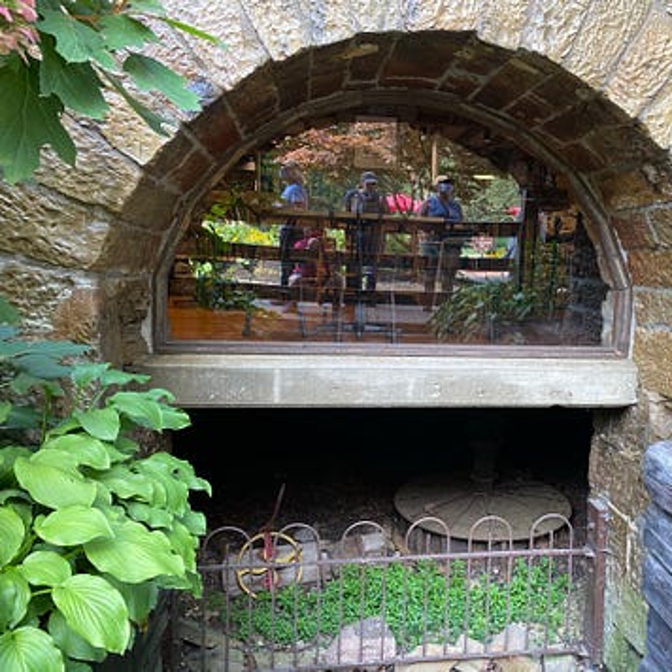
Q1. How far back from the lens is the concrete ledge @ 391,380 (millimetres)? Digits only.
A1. 3243

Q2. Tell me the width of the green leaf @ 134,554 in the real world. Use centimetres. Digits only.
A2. 12.9

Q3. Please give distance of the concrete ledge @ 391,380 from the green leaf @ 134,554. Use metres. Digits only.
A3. 1.441

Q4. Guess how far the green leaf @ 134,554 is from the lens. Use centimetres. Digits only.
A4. 191.9

